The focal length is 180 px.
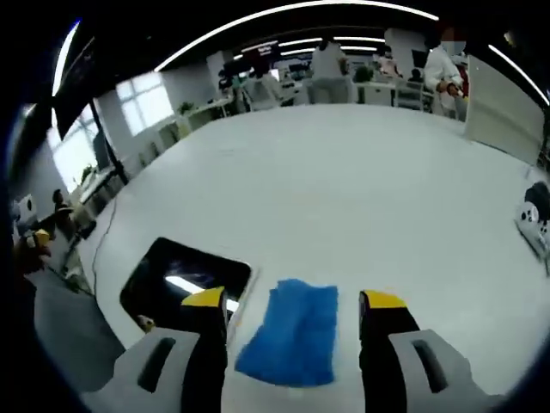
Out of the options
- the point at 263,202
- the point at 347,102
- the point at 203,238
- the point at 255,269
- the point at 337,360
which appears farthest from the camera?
the point at 347,102

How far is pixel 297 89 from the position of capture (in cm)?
233.3

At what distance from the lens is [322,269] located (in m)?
0.201

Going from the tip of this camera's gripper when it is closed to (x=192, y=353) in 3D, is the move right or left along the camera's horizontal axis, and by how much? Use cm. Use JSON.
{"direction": "left", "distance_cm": 4.9}

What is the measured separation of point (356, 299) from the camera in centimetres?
16.5

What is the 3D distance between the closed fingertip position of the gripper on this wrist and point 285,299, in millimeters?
49

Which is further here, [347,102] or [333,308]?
[347,102]

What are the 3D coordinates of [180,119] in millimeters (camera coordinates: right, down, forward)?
(-2231, -1945, 3018)

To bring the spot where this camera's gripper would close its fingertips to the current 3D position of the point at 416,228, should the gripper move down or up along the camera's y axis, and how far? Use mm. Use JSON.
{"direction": "up", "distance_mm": 30}

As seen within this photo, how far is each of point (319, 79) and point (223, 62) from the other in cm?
537.1

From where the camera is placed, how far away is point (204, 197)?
366mm

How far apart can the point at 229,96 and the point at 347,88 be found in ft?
11.325

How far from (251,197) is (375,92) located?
105.82 inches

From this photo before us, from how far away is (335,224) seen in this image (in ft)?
0.819

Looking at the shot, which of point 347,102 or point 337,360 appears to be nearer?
point 337,360

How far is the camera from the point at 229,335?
15.4cm

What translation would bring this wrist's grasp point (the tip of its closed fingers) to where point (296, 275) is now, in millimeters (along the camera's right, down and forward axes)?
(1, 20, 74)

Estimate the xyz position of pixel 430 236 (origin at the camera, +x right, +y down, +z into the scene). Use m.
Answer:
(0.206, 0.036, 0.195)

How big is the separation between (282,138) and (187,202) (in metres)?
0.347

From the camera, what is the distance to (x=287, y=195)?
31.7 centimetres

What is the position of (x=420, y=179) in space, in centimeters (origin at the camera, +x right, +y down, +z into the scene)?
(27.4, -6.3, 28.7)

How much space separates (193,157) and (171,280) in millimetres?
538

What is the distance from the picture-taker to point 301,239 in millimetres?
241

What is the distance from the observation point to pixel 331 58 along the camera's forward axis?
1563mm

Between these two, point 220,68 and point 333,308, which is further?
point 220,68

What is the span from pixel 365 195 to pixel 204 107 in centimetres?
417.3

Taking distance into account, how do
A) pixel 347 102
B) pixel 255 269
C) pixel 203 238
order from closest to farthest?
pixel 255 269 → pixel 203 238 → pixel 347 102
